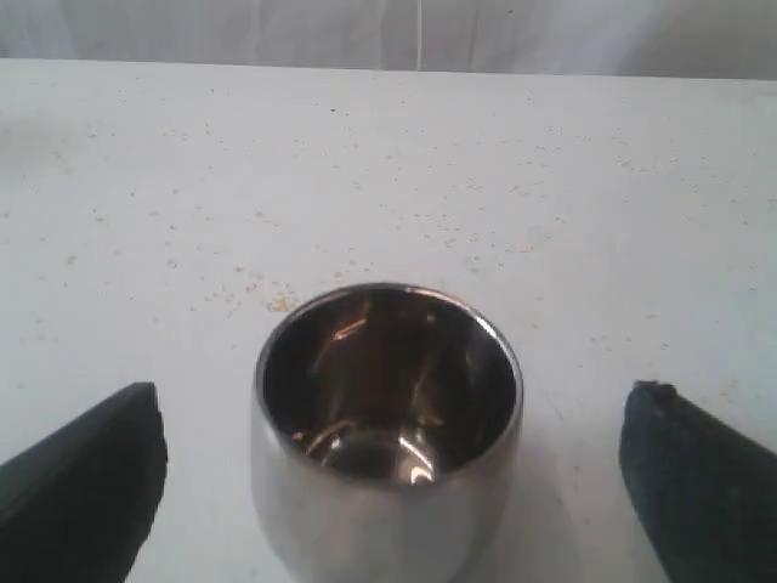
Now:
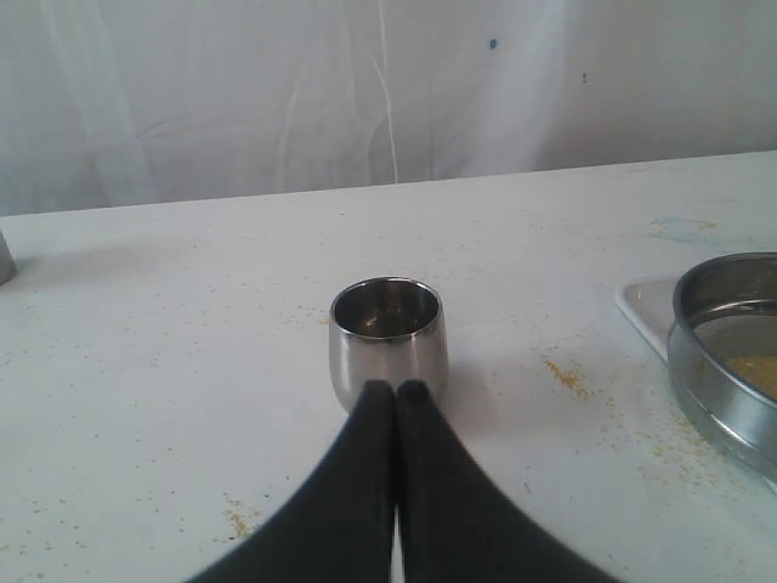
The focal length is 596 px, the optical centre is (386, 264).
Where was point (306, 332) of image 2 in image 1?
[240, 325]
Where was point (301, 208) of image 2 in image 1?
[275, 93]
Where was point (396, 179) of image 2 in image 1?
[419, 64]
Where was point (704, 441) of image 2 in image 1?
out of view
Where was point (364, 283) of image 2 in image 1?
[345, 294]
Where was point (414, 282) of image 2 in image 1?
[458, 306]
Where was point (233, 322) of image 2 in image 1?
[119, 287]
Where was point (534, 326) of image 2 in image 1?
[647, 364]
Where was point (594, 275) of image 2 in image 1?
[739, 268]
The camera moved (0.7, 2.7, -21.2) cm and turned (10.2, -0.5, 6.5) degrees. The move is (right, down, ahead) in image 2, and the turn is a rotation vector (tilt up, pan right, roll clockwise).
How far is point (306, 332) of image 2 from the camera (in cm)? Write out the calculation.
In image 1: (240, 325)
Lens distortion: small
With the camera's turn undone = (240, 325) rotated by (-10.2, 0.5, -6.5) degrees = (254, 452)
Shift in y = 452 - 332 = 120 px
Pixels from centre = 452 - 264 = 188 px
Depth = (focal length × move down - pixels from centre × move ahead) / shift = (596 × 2.7 - 188 × (-21.2)) / 120 = (1609.2 - (-3985.6)) / 120 = 5594.8 / 120 = 46.6 cm
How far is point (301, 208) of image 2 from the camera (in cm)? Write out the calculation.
In image 1: (275, 93)
Lens distortion: small
With the camera's turn undone = (275, 93) rotated by (-10.2, 0.5, -6.5) degrees = (272, 216)
Shift in x = 272 - 301 = -29 px
Pixels from centre = 272 - 386 = -114 px
Depth = (focal length × move right - pixels from centre × move ahead) / shift = (596 × 0.7 - (-114) × (-21.2)) / (-29) = (417.2 - 2416.8) / (-29) = -1999.6 / (-29) = 69.0 cm
